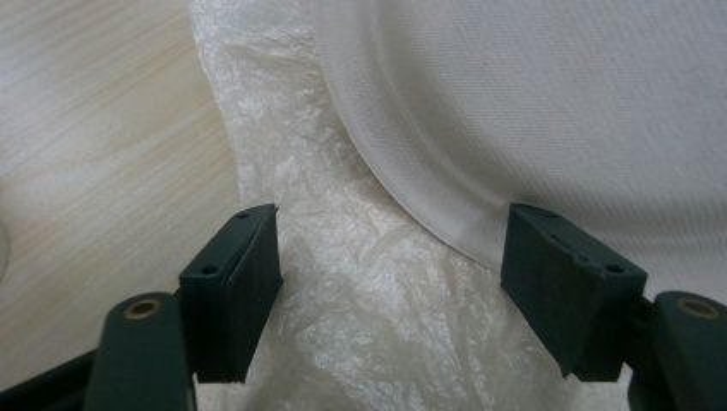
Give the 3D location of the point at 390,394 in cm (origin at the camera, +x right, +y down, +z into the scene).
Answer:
(0.7, 4.9, 9.7)

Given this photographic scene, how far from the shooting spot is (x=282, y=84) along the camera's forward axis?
15.0 cm

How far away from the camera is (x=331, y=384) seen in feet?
0.32

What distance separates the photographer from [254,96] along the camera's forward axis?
0.15m

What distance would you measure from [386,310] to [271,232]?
4.2 cm

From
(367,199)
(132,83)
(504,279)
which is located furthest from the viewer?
(132,83)

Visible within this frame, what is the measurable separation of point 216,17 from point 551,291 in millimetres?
172

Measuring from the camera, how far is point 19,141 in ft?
0.44

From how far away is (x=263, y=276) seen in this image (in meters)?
0.08

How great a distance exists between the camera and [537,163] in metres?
0.10

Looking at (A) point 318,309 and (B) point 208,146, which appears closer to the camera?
(A) point 318,309

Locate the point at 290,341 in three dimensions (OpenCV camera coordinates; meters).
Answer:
(-0.020, 0.038, 0.103)

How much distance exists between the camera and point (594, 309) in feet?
0.21

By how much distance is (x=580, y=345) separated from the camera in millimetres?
67

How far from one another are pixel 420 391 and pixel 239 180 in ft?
0.29

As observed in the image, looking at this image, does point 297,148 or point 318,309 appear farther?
point 297,148

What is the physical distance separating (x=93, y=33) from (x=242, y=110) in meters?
0.09
